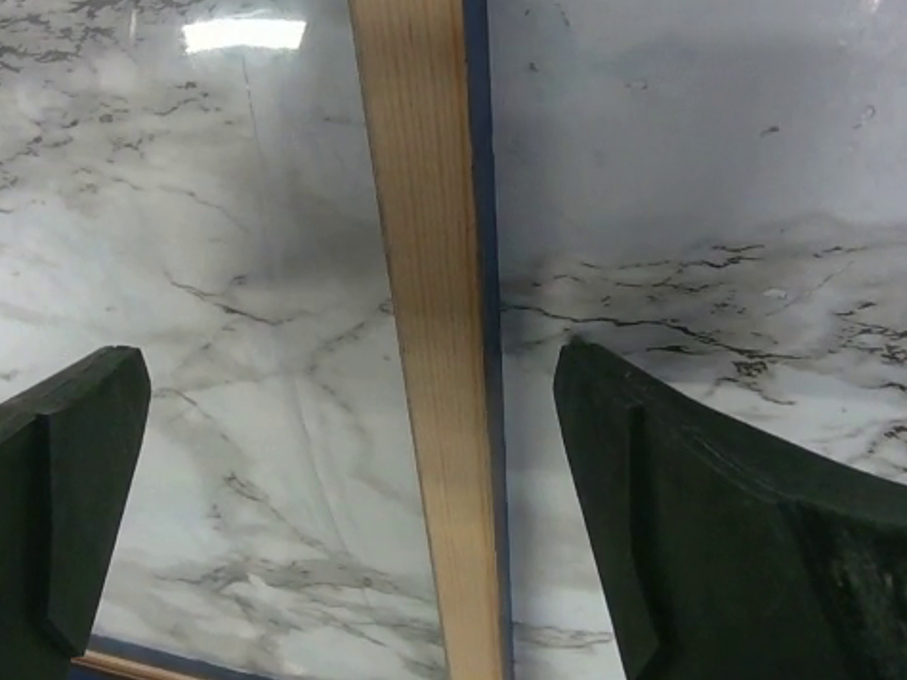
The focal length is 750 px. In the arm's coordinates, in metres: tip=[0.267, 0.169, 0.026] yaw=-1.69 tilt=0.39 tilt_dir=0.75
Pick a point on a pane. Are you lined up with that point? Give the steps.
Pane: at (63, 115)
Spot straight below the gripper: (371, 321)
Offset right in the image ≈ -0.063 m
Offset up in the image ≈ 0.040 m
Image right, in the arm's axes = (cos(yaw), sin(yaw)) = (cos(-1.69), sin(-1.69)) = (-0.119, -0.993)
Image up, in the arm's axes = (-sin(yaw), cos(yaw)) = (0.993, -0.119)
Move = offset right × image right + offset up × image up = -0.063 × (-0.119, -0.993) + 0.040 × (0.993, -0.119) = (0.047, 0.058) m
Goal = tip + move = (0.267, 0.169) + (0.047, 0.058) = (0.314, 0.227) m
Length of the move = √(0.047² + 0.058²) = 0.075 m
Lined up (within 0.02 m)? 0.075 ≥ 0.02, so no
